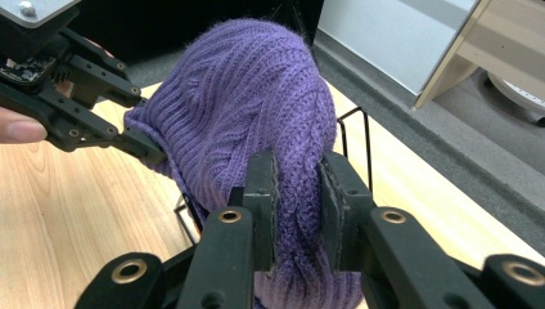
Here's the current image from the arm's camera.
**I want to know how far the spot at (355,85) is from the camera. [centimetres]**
147.5

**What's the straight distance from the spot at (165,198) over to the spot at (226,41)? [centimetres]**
26.1

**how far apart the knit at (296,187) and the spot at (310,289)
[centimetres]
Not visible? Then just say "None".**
3.5

